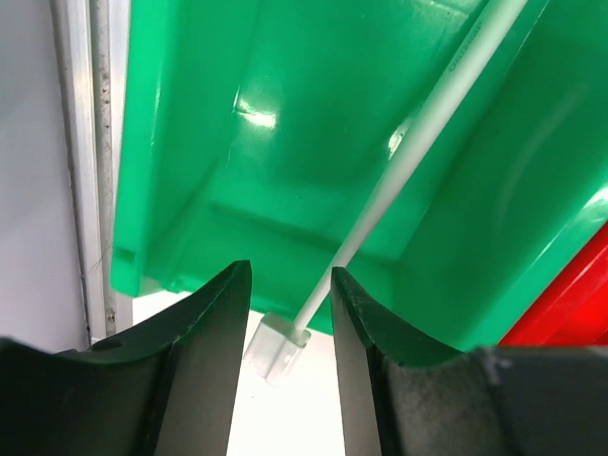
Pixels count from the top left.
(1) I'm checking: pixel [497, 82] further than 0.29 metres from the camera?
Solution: no
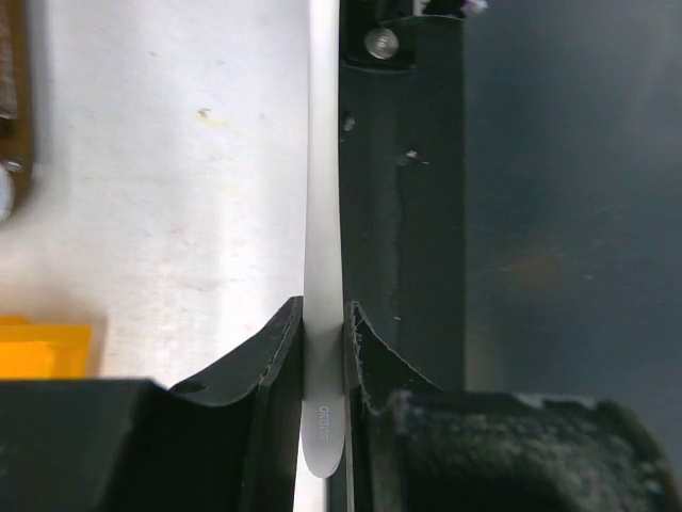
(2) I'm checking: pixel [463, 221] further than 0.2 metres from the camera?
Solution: yes
